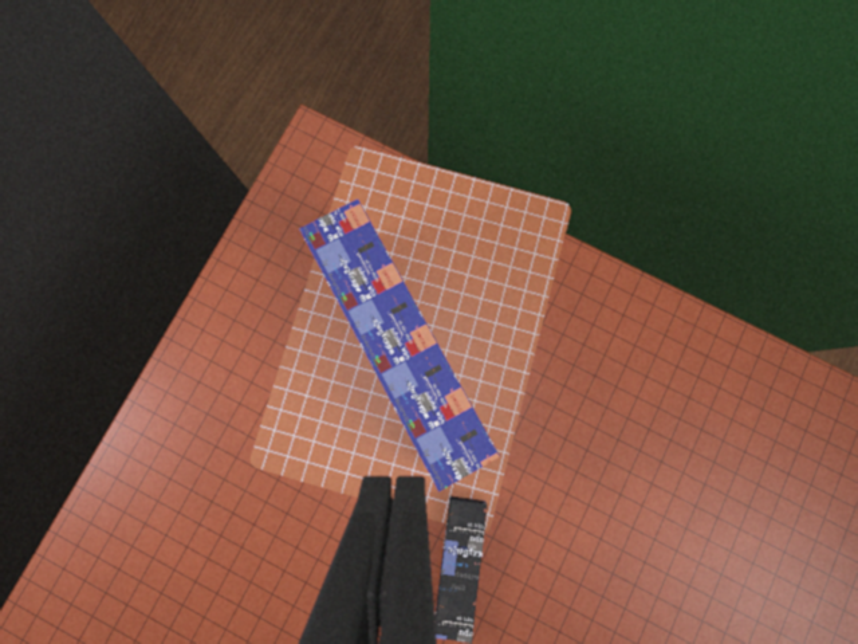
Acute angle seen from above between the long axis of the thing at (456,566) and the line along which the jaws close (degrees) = 83
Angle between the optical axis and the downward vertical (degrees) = 8
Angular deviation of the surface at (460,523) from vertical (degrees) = 90
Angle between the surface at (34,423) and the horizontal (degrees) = 90
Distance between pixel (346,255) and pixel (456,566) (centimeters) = 29.3
